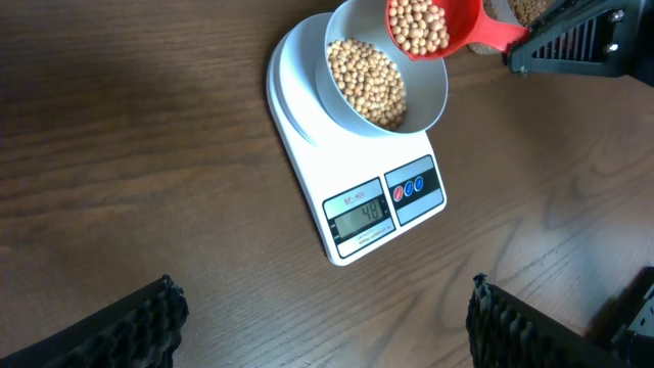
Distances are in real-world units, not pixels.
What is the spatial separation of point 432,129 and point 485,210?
122 mm

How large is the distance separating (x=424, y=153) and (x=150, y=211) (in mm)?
263

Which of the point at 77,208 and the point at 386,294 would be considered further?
the point at 386,294

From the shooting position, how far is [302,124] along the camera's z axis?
0.283 m

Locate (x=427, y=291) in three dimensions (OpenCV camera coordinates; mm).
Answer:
(104, 114, 350)

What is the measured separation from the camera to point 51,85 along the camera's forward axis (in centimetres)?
23.8

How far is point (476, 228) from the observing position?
39.9 cm

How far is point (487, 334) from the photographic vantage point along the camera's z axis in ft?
0.312

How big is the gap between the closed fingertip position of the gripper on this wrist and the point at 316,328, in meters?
0.217

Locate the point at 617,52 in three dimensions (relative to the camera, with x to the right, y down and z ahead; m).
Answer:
(0.197, -0.090, 0.225)

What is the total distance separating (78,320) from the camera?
22.1cm

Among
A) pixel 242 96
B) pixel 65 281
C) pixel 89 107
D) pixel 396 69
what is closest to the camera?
pixel 65 281

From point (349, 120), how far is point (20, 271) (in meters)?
0.246

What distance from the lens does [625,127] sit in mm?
617

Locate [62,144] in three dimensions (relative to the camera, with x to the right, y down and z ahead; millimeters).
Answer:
(-191, -28, 234)

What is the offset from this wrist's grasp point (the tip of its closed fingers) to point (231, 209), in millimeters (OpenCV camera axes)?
(-81, -13, 182)

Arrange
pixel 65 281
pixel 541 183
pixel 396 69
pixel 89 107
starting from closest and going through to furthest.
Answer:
pixel 65 281, pixel 89 107, pixel 396 69, pixel 541 183

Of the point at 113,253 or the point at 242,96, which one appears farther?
the point at 242,96

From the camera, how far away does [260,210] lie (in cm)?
28.8

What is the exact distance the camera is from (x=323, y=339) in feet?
0.958

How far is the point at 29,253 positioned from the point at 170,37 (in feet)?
0.631

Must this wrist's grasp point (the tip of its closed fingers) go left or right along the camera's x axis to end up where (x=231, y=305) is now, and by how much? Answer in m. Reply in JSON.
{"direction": "left", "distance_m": 0.078}

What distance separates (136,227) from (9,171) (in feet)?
0.278

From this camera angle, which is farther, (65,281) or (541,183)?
(541,183)

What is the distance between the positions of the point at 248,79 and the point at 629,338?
0.605 meters

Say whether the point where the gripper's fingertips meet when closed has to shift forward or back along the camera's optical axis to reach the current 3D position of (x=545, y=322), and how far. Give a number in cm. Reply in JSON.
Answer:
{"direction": "back", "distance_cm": 2.2}

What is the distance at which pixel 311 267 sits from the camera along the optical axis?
29.9 cm
